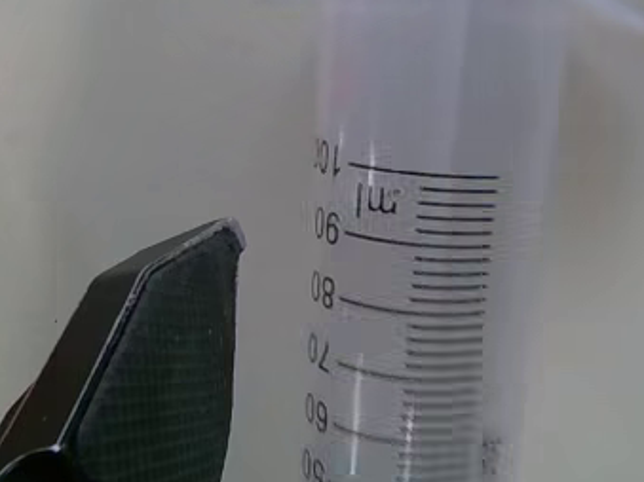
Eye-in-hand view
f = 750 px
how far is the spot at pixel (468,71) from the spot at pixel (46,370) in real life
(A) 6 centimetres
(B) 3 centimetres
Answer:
(A) 6 centimetres
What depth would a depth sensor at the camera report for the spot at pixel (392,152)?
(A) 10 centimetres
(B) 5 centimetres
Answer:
(A) 10 centimetres
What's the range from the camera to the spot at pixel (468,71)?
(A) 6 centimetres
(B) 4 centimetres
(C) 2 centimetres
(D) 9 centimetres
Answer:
(D) 9 centimetres
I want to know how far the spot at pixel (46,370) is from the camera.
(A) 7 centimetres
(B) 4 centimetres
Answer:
(A) 7 centimetres
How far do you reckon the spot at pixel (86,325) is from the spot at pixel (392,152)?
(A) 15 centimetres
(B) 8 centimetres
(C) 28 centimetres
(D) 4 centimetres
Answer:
(D) 4 centimetres
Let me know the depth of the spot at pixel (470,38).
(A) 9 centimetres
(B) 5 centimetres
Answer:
(A) 9 centimetres
